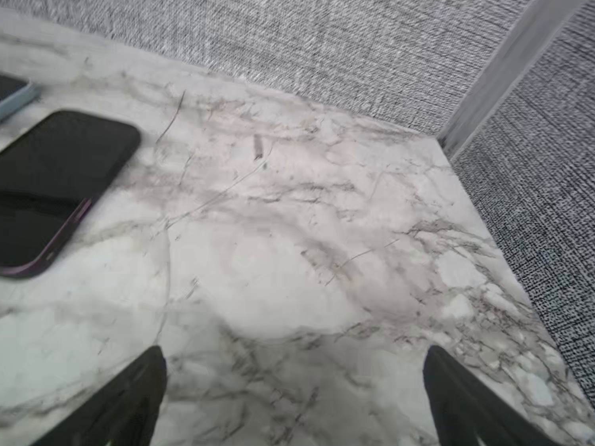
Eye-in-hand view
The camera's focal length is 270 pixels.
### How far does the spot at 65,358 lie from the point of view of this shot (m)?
0.141 m.

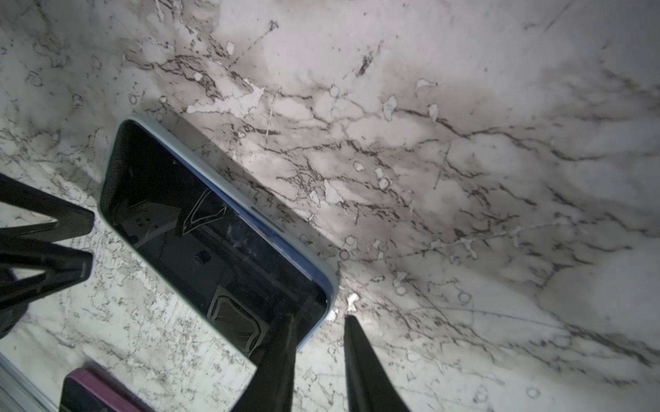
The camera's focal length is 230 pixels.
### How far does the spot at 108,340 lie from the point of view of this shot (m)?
0.179 m.

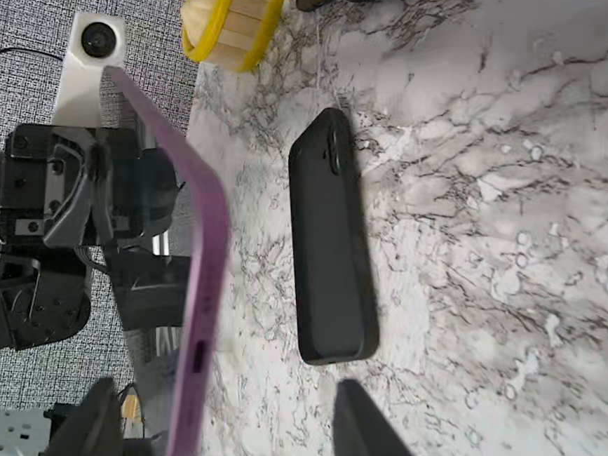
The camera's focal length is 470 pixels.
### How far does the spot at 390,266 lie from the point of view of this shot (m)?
0.276 m.

